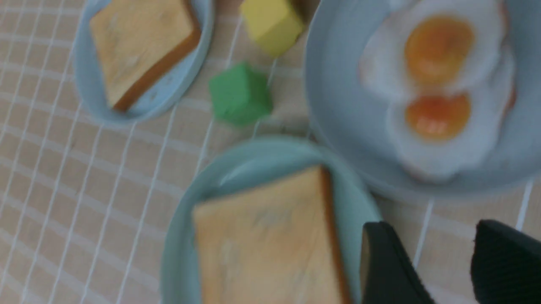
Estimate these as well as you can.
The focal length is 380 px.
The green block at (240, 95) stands 3.5 cm high.
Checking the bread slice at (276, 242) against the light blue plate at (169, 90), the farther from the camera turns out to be the light blue plate.
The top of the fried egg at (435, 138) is 1.6 cm above the work surface.
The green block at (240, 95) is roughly 4.6 cm across.
